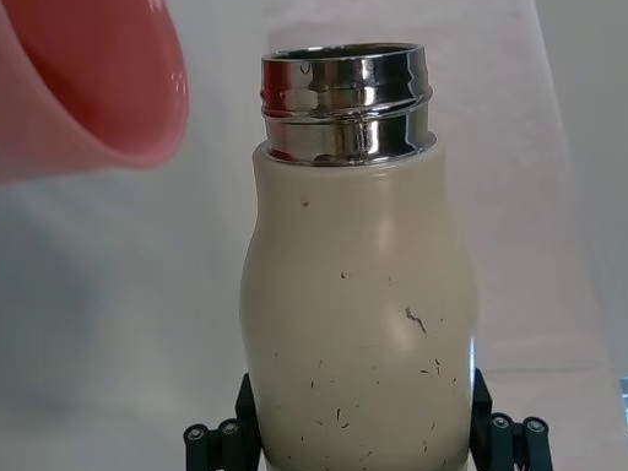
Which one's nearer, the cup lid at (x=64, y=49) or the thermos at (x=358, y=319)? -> the thermos
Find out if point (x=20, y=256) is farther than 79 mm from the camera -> yep
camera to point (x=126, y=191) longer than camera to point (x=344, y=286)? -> yep
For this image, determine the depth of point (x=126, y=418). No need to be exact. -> 213 mm
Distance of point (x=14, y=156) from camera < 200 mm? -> yep
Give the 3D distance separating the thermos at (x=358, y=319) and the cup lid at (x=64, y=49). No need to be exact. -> 117 mm
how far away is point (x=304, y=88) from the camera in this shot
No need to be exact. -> 107 mm
